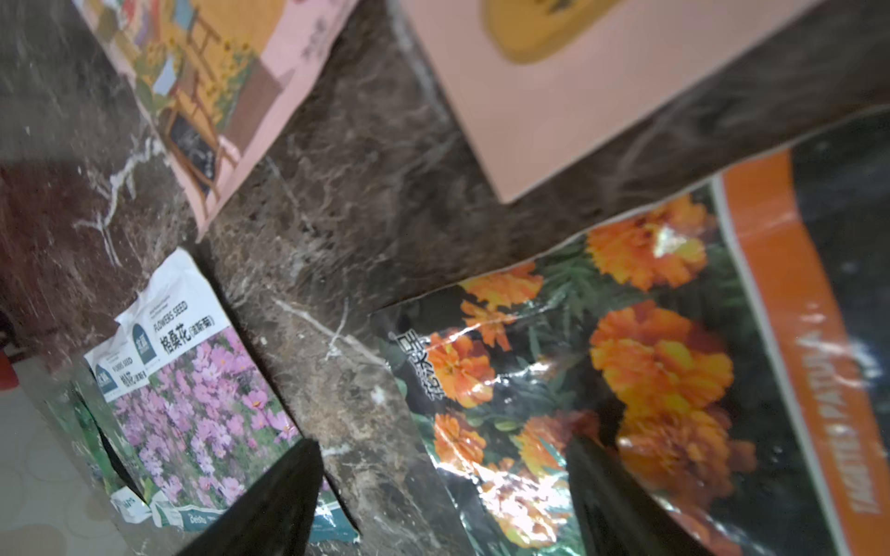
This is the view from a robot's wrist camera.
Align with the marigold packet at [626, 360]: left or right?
right
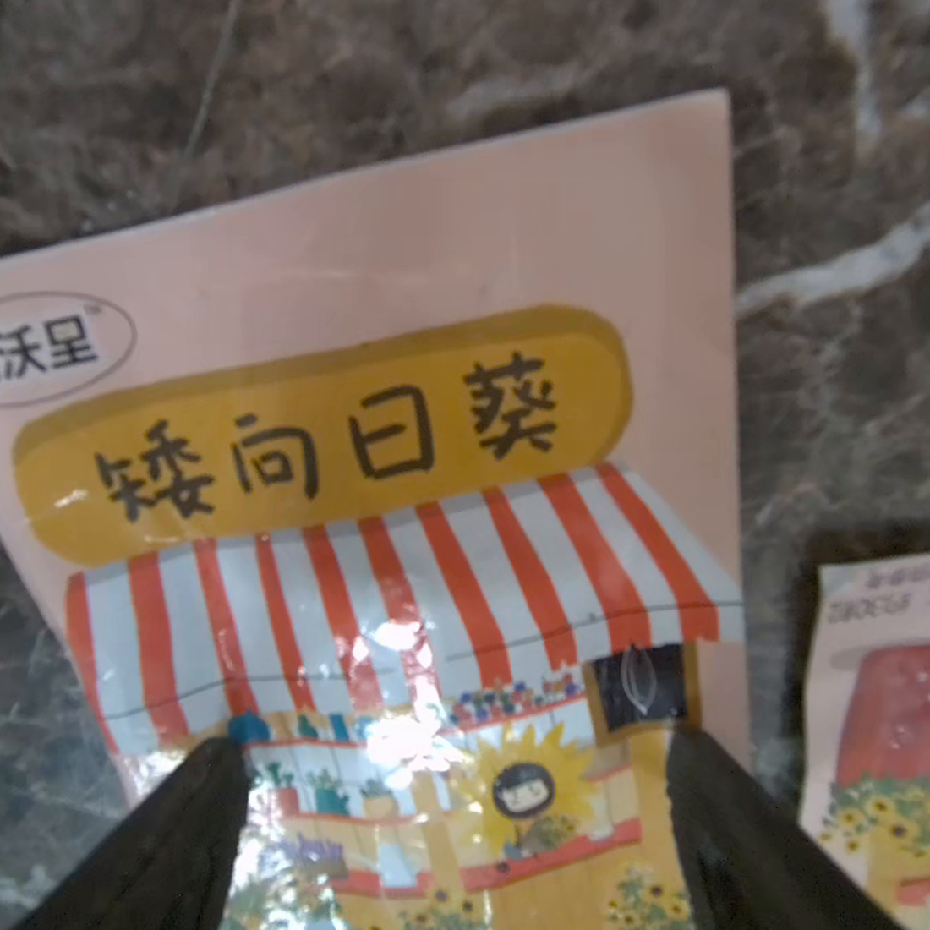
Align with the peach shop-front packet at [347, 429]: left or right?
left
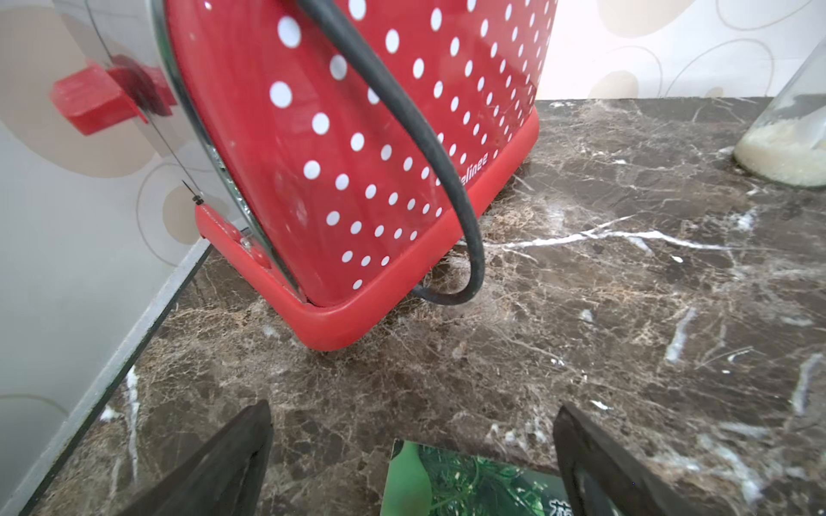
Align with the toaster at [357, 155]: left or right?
left
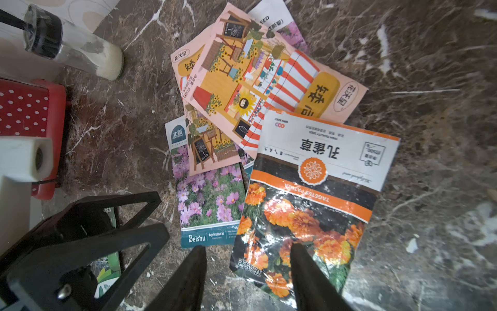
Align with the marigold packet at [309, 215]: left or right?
right
